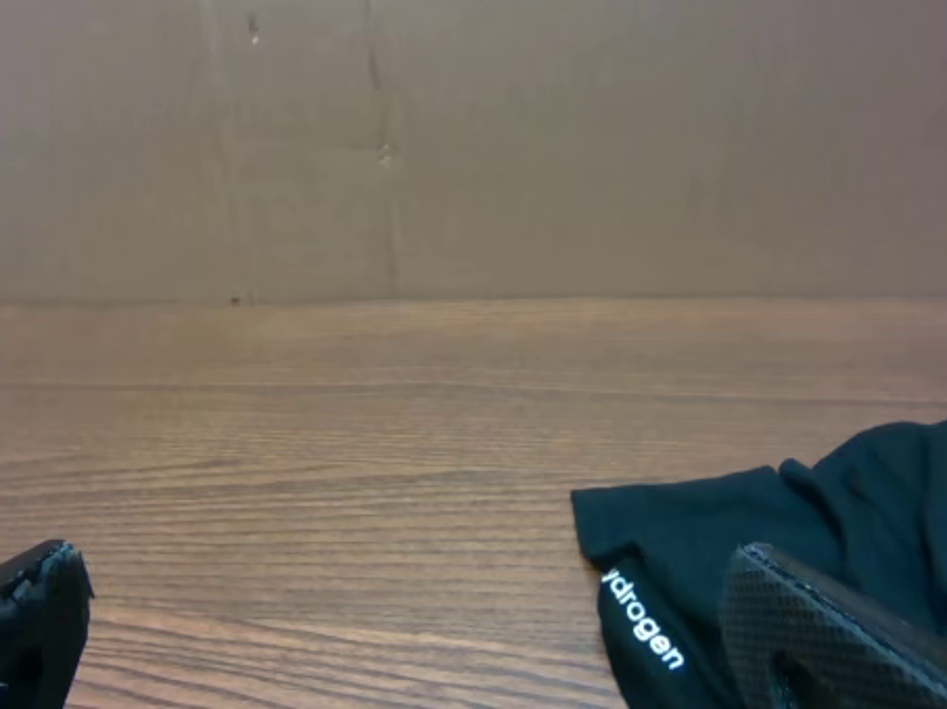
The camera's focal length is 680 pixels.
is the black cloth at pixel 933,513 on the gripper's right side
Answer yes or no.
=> Yes
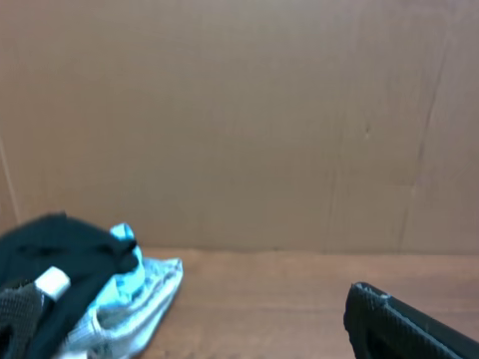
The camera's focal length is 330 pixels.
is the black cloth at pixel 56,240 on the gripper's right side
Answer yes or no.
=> No
